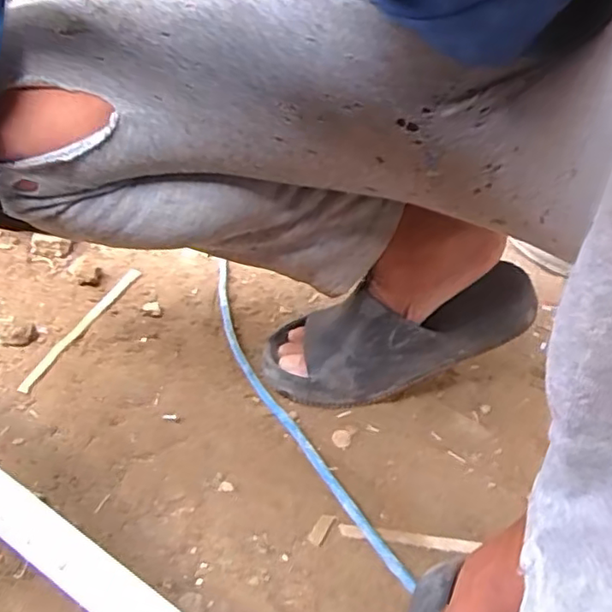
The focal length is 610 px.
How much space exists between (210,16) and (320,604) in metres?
0.382

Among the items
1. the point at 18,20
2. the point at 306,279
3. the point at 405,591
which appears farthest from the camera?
the point at 306,279

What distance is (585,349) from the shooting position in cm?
17.5

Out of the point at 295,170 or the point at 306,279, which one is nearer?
the point at 295,170

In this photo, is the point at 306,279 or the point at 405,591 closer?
the point at 405,591

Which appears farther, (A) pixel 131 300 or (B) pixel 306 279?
(A) pixel 131 300

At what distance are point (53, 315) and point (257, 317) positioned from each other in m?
0.216

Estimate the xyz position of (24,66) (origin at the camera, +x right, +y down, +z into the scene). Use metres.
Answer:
(-0.166, -0.141, 0.355)

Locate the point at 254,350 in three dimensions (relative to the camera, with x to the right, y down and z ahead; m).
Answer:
(-0.054, 0.046, 0.631)

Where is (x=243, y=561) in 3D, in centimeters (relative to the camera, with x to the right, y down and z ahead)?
(-4.3, 17.5, 41.8)

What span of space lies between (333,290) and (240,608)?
270 millimetres

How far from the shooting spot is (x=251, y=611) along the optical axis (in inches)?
15.12

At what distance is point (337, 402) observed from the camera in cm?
56.5

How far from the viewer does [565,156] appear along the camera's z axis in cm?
27.6

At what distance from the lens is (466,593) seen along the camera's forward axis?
1.093ft

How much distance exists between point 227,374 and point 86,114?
30.1 centimetres

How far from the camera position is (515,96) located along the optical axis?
13.04 inches

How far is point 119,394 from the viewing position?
1.762ft

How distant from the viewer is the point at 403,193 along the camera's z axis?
43.0cm

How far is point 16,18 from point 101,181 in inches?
4.21

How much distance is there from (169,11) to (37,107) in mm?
101

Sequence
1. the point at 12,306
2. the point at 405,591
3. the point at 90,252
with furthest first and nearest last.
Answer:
the point at 90,252 → the point at 12,306 → the point at 405,591

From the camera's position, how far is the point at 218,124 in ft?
1.236
